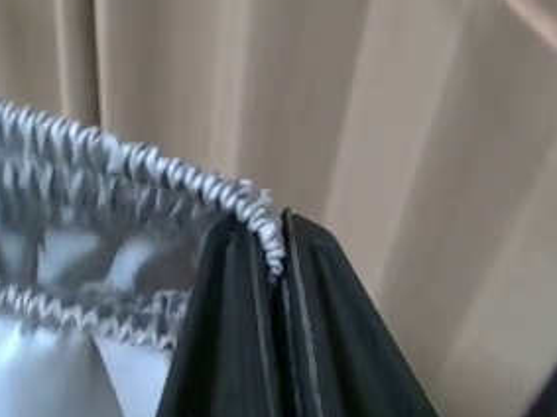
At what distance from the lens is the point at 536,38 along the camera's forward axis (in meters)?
0.599

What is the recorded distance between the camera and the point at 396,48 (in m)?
0.619

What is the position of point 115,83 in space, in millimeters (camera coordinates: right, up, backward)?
(-202, 153, -792)

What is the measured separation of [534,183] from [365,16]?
23.7 cm

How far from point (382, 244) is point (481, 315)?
0.139 meters

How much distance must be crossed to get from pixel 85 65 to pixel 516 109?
486 mm

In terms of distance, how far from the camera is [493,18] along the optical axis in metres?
0.610

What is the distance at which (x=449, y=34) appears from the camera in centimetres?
62.8

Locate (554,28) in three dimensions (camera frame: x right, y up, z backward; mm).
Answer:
(233, 152, -582)

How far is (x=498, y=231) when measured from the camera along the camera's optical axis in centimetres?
70.2

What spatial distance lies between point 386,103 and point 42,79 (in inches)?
16.34

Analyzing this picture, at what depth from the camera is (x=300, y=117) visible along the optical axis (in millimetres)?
694

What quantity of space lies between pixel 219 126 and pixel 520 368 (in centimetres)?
46.0

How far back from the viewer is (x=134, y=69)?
760mm

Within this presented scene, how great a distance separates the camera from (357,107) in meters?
0.647

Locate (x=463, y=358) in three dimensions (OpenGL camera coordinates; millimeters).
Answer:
(229, -189, -811)

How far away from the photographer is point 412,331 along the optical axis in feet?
2.741

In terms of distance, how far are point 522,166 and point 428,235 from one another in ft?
0.463
